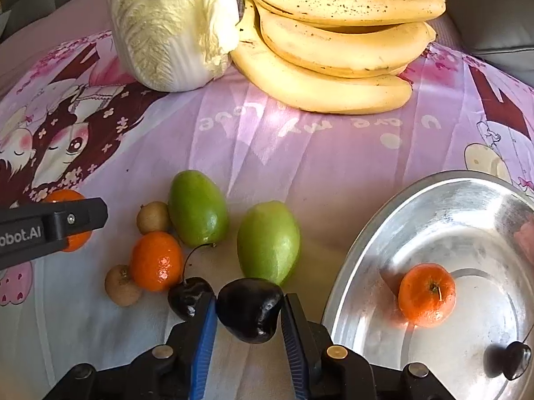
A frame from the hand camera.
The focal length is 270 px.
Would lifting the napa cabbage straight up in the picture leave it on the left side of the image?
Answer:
yes
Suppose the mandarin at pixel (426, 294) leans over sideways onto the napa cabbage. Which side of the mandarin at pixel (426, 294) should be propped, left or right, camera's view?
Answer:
left
